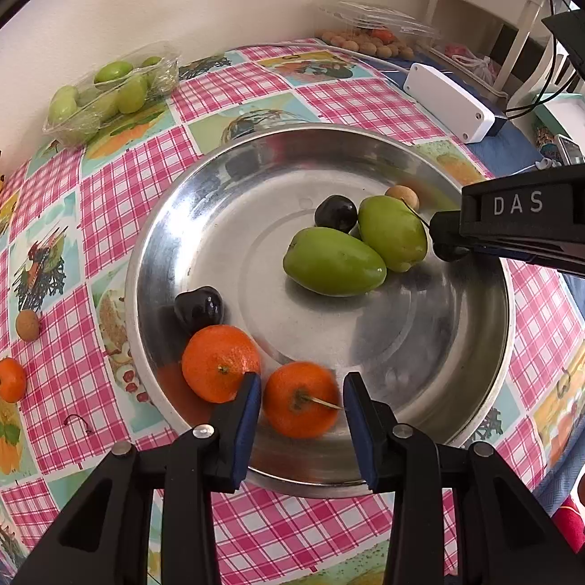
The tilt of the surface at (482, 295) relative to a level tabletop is 66 deg.
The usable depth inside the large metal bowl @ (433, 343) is 3 cm.
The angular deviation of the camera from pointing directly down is 19 deg.
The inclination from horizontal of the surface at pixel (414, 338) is 1 deg.
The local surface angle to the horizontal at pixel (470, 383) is 65 deg.
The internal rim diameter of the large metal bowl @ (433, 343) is 22 cm.
